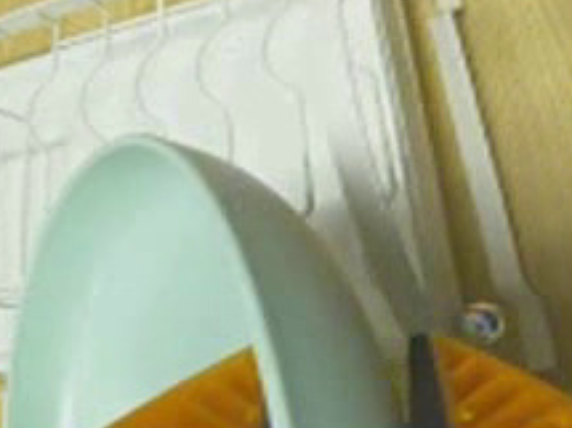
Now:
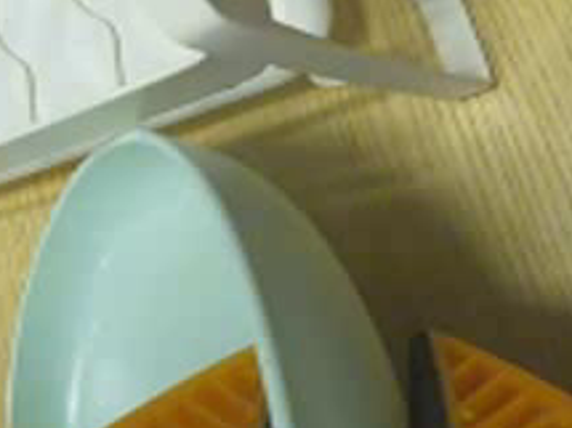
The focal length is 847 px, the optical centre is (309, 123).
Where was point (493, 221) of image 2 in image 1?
out of view
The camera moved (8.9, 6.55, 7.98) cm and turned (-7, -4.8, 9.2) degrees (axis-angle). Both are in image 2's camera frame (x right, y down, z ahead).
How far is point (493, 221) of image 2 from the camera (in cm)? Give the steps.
Match in image 1: out of view, so can't triangulate
Depth by eye ≈ 22.7 cm
